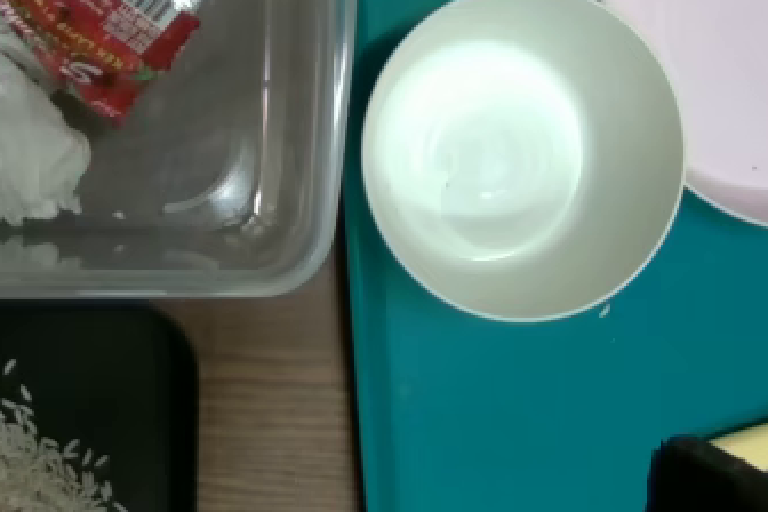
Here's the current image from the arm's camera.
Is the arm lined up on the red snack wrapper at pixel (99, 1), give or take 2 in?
Nope.
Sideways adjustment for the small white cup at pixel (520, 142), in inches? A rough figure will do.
4 in right.
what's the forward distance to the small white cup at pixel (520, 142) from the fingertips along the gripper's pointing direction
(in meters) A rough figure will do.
0.21 m.
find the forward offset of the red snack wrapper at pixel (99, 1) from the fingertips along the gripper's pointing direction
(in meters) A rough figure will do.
0.20 m.
